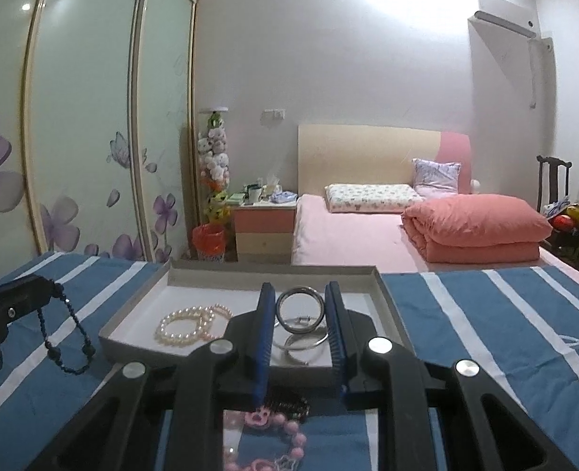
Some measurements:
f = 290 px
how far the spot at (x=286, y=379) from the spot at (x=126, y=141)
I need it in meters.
Approx. 1.57 meters.
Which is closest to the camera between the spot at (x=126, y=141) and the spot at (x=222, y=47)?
The spot at (x=126, y=141).
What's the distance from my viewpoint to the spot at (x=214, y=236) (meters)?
Approx. 2.03 meters.
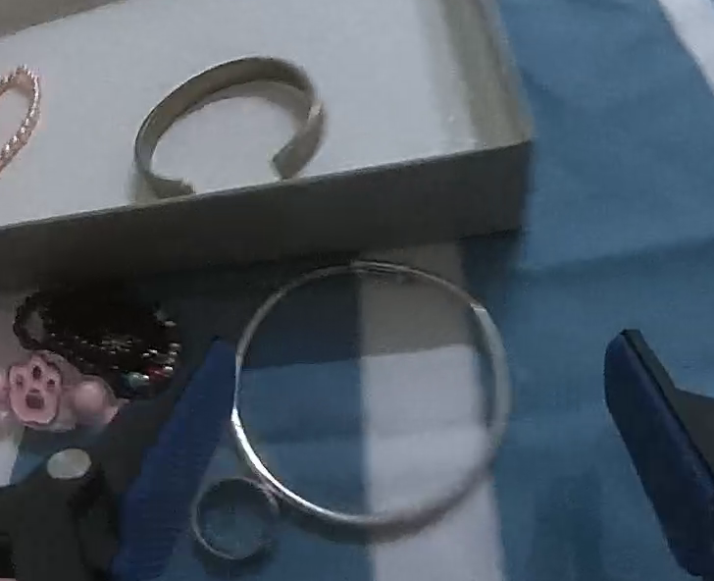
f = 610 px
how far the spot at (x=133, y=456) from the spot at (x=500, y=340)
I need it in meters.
Approx. 0.10 meters.
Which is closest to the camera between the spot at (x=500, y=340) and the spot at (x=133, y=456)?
The spot at (x=133, y=456).
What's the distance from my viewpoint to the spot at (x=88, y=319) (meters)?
Approx. 0.16 meters.
